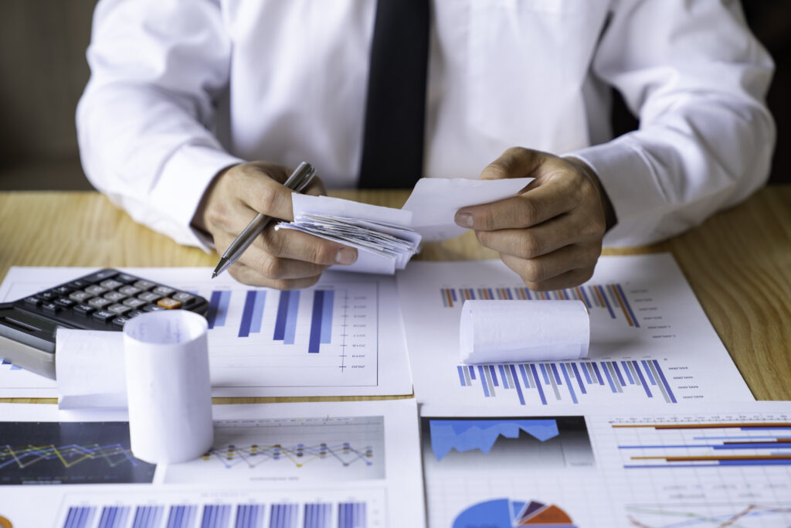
[request] Which has the larger distance to the camera, the pen at pixel (263, 219) or the paper roll at pixel (168, 386)? Answer in a sentence.
[reply] That's the pen.
[request] How far off is the document at pixel (619, 352) from the paper roll at pixel (168, 386)? Report lengths in mm. A rough figure will do. Answer in a sentence.
[reply] It's about 304 mm.
[request] Judging by the image, how wide do you think the paper roll at pixel (168, 386) is? Report lengths in mm. A rough figure will do. Tell me briefly.
[reply] Around 46 mm across.
